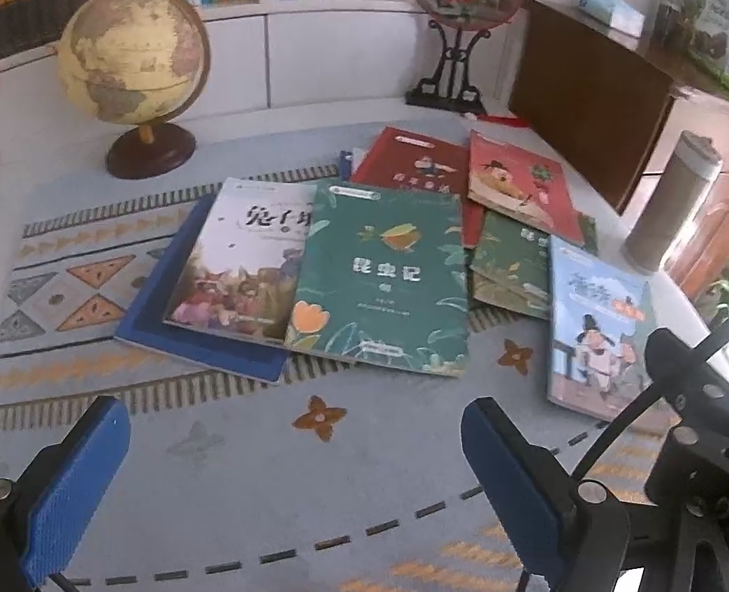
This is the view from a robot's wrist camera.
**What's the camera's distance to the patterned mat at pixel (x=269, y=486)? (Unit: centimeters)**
Approximately 30.0 cm.

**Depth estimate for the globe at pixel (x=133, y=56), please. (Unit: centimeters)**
That's 37.1 cm.

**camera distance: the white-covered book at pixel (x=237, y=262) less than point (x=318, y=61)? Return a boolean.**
true

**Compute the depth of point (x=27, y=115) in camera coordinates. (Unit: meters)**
About 0.490 m from the camera.

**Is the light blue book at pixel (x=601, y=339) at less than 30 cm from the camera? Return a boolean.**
false

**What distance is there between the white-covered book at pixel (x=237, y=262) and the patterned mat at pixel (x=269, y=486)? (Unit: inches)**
I'd say 8.9 in.

